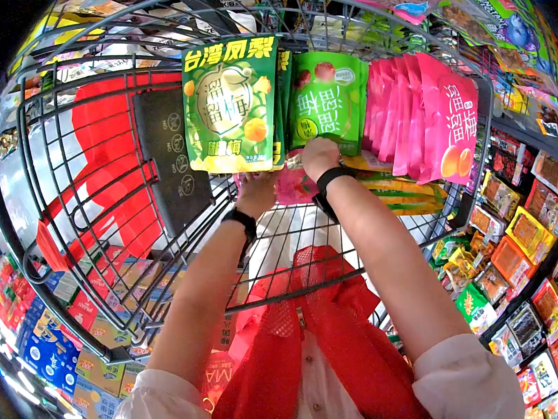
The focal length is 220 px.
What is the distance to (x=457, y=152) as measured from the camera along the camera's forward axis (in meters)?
0.272

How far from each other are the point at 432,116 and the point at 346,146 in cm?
23.1

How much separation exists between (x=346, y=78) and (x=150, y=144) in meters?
0.411

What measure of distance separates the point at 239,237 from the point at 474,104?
50.8 centimetres

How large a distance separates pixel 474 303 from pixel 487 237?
0.387 m

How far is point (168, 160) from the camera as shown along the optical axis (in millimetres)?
328

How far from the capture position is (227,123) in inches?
12.70

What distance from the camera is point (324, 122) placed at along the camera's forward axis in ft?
1.469

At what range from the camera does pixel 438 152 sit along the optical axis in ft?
0.904

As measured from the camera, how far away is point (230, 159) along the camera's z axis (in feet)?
1.132

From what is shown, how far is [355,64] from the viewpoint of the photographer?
1.279 ft

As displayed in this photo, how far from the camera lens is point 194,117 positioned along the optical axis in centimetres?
34.2

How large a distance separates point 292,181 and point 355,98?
0.256m

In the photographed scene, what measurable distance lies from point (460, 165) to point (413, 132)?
0.363ft

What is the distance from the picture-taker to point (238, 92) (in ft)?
0.996

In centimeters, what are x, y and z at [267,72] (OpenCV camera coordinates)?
(-2.3, -22.0, 29.5)

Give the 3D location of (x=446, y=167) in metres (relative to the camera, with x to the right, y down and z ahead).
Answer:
(0.286, -0.079, 0.282)

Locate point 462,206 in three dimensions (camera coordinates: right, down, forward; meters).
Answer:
(0.421, -0.016, 0.364)
